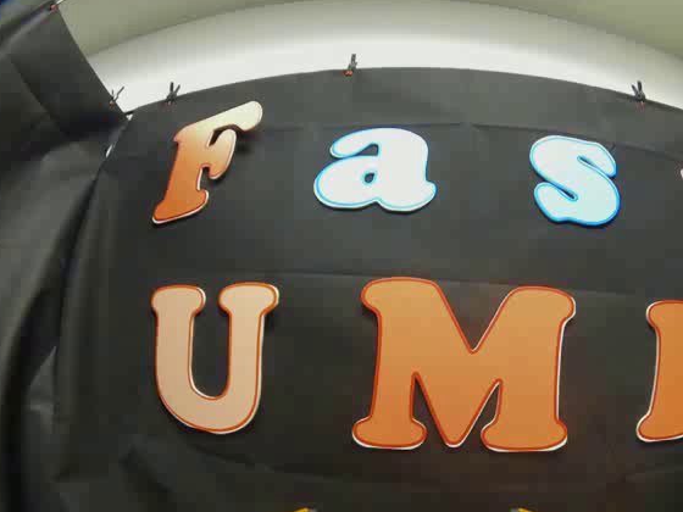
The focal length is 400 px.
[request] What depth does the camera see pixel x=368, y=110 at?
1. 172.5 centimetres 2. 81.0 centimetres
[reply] 2. 81.0 centimetres
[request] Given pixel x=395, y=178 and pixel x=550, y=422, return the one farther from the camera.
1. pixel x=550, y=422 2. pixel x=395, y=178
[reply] 2. pixel x=395, y=178
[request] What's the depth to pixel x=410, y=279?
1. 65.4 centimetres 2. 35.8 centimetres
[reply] 1. 65.4 centimetres
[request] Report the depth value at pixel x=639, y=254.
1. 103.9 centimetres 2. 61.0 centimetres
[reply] 2. 61.0 centimetres
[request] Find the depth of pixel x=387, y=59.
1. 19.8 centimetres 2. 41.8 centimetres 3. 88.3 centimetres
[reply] 3. 88.3 centimetres
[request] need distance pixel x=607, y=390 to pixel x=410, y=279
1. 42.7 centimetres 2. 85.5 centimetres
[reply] 1. 42.7 centimetres
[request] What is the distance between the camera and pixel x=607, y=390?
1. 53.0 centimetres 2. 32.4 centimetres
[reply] 1. 53.0 centimetres
